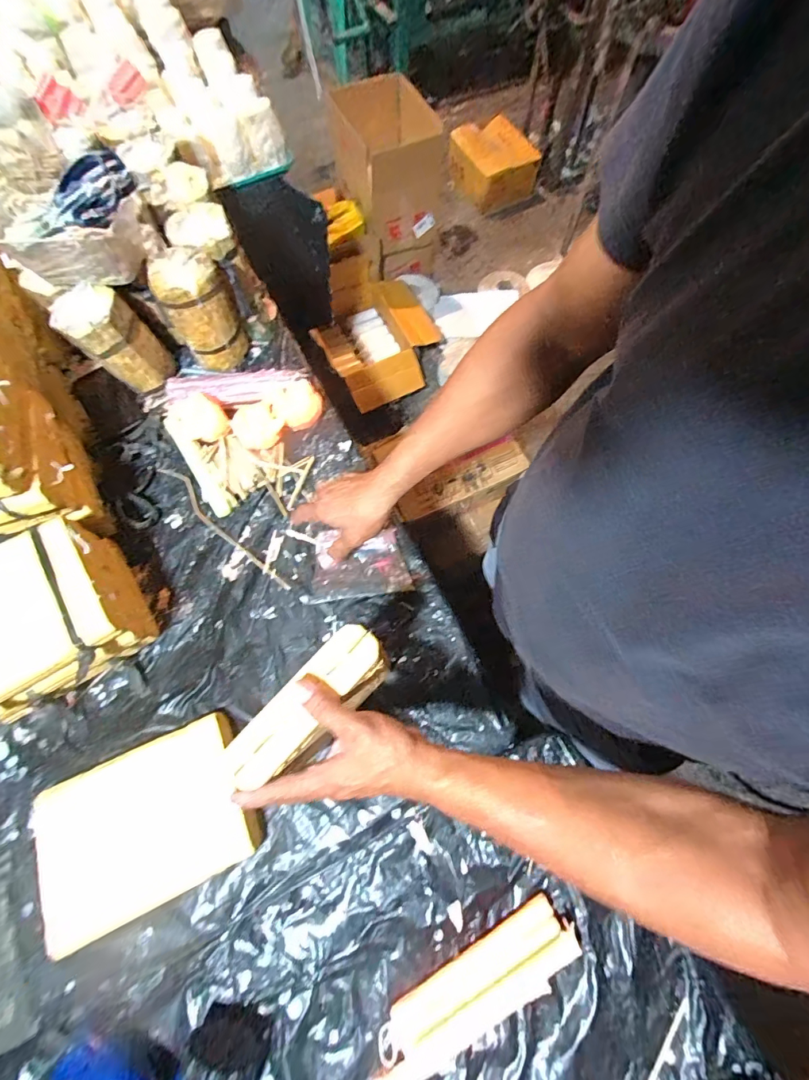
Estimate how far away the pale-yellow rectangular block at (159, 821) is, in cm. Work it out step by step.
Edges: (41, 914), (255, 813)
Actual size ~ 26.9 cm
Size in pixels = sqrt((255 - 41)**2 + (914 - 813)**2) = 237 px
Focal length ~ 440 px
Depth = focal length * actual size / size in pixels = 440 * 26.9 / 237 = 49.9 cm
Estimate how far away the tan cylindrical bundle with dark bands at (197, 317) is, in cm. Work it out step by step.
Edges: (170, 248), (232, 371)
Actual size ~ 21.3 cm
Size in pixels = sqrt((232 - 170)**2 + (371 - 248)**2) = 138 px
Depth = focal length * actual size / size in pixels = 440 * 21.3 / 138 = 67.9 cm
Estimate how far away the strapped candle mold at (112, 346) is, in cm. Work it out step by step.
Edges: (60, 295), (166, 383)
Actual size ~ 20.6 cm
Size in pixels = sqrt((166 - 60)**2 + (383 - 295)**2) = 138 px
Depth = focal length * actual size / size in pixels = 440 * 20.6 / 138 = 65.7 cm
